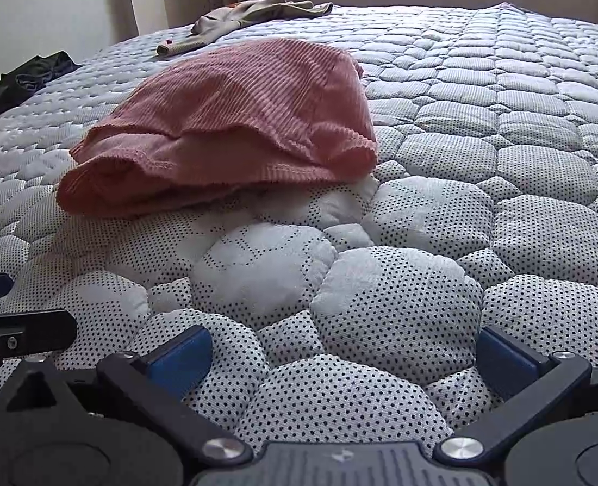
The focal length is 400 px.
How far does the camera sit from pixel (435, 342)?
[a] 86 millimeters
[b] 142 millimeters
b
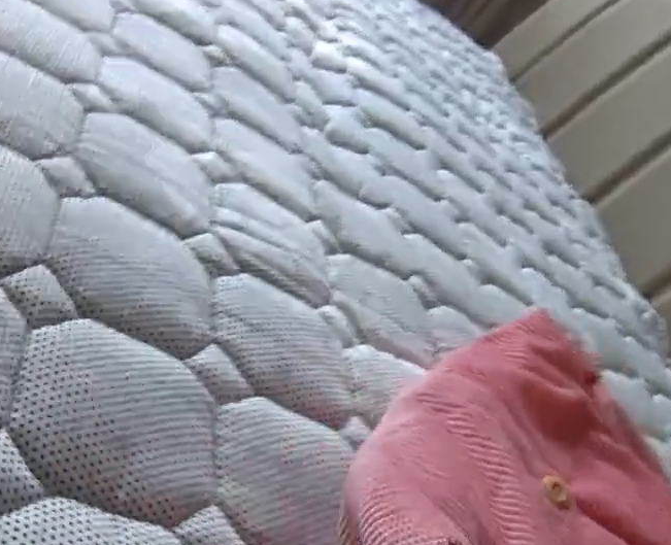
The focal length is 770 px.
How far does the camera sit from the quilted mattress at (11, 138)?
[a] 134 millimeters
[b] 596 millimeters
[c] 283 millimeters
c
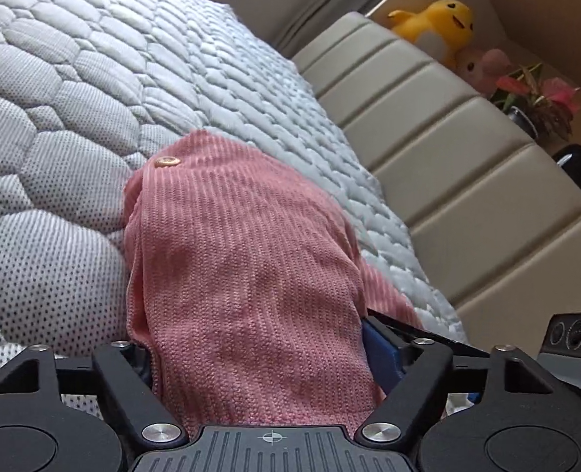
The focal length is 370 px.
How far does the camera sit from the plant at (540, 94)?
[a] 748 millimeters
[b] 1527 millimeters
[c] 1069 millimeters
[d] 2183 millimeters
a
